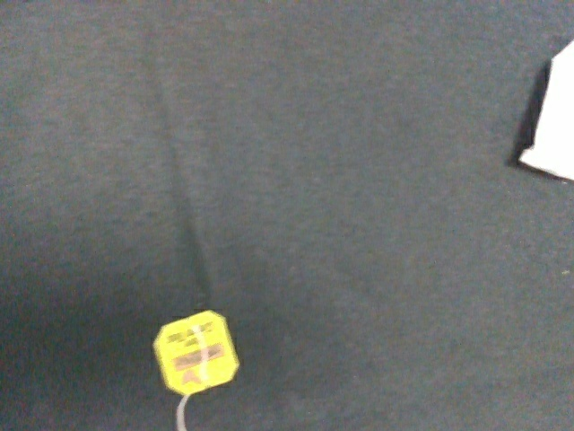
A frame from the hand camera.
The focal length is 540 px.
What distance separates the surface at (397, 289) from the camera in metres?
The camera is 0.215 meters from the surface at (397, 289).
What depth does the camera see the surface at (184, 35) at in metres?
Maybe 0.216 meters.
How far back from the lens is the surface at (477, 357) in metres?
Roughly 0.215 meters from the viewpoint.
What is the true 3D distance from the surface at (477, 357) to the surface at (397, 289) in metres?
It comes to 0.041 meters.
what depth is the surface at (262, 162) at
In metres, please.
Depth: 0.216 meters.
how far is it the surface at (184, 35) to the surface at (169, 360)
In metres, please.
My estimate is 0.128 meters.
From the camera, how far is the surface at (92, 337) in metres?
0.216 meters, roughly.
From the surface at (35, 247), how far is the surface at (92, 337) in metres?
roughly 0.042 meters
